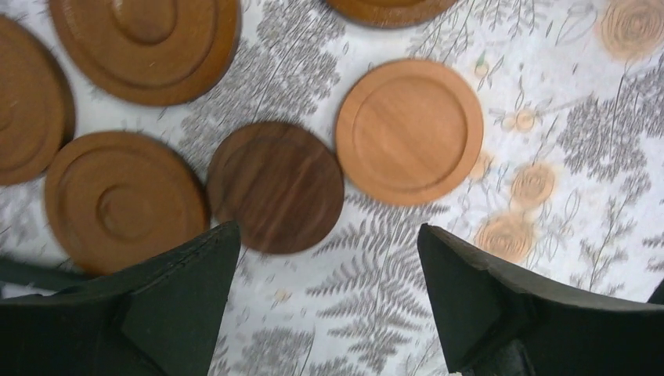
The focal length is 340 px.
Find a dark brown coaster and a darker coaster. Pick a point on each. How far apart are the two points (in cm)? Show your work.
Dark brown coaster: at (275, 183), depth: about 21.6 cm
Darker coaster: at (128, 209), depth: about 22.2 cm
Gap across the image: about 10.1 cm
Depth gap = 22.2 - 21.6 = 0.6 cm
Total distance = sqrt(gap across the image^2 + depth gap^2) = sqrt(10.1^2 + 0.6^2) = 10.1 cm
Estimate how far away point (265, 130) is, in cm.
20.6
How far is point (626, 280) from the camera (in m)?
0.23
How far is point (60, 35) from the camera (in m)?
0.19
